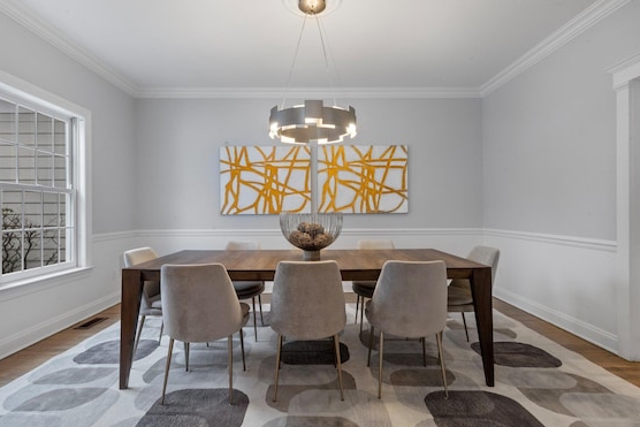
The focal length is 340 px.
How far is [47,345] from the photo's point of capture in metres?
2.68

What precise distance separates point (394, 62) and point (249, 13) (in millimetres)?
1663

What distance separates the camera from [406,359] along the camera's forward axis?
7.95 ft

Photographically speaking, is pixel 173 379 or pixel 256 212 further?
pixel 256 212

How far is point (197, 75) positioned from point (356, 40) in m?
1.92

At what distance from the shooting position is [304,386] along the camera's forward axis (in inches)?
80.7

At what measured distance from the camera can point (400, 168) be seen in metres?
4.37

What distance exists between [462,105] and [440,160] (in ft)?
2.57

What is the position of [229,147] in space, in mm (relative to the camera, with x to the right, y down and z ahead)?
(-1167, -850, 4308)

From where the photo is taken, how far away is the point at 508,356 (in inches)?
97.5

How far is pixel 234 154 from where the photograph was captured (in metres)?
4.30

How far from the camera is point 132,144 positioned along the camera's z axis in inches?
168

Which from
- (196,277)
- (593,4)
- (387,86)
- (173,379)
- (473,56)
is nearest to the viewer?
(196,277)

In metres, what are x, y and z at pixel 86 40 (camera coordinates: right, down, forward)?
(-2.15, -1.59, 3.05)

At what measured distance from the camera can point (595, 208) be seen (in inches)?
108

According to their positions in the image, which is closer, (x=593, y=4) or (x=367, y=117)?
(x=593, y=4)

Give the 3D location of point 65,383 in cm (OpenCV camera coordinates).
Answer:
(-158, 106, 208)

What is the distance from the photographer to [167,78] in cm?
397

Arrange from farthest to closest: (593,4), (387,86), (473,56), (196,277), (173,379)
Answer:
(387,86), (473,56), (593,4), (173,379), (196,277)

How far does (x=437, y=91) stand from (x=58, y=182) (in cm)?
442

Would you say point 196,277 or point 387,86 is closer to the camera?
point 196,277

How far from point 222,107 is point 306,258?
9.37 feet

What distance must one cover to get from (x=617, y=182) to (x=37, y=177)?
4.75m
